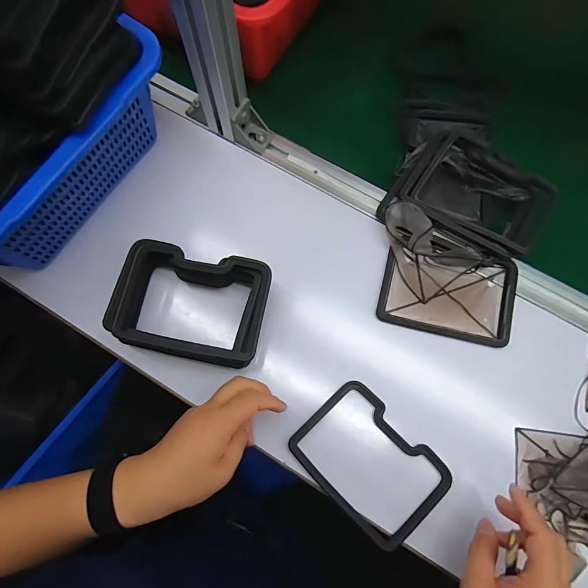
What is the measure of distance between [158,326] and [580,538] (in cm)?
49.2

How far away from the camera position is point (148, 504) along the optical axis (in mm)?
265

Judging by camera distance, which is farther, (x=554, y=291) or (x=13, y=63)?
(x=554, y=291)

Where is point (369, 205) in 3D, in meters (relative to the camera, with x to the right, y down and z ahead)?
(0.096, -0.111, 0.474)

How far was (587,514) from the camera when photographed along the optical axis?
0.344 metres

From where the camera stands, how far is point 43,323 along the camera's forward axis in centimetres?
94.1

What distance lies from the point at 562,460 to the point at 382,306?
0.242 m

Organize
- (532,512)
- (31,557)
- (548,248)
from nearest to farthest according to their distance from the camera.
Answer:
(31,557)
(532,512)
(548,248)

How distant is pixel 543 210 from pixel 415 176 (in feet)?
0.496

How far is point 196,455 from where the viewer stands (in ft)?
0.913

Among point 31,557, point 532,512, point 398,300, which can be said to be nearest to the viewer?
point 31,557

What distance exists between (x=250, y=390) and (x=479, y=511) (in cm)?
33.1

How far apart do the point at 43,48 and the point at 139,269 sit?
19.0 centimetres

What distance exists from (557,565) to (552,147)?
48.27 inches

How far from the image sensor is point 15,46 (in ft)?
0.908

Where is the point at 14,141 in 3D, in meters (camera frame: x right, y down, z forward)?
(-0.242, -0.129, 0.308)

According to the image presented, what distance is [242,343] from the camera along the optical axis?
35.4 cm

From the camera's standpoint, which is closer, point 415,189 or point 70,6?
point 70,6

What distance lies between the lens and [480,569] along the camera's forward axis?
0.902 feet

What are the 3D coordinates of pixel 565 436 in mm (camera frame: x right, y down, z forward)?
(285, 153, 368)

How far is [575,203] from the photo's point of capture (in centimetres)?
110.8

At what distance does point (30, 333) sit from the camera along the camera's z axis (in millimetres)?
954

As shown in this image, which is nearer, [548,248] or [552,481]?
[552,481]
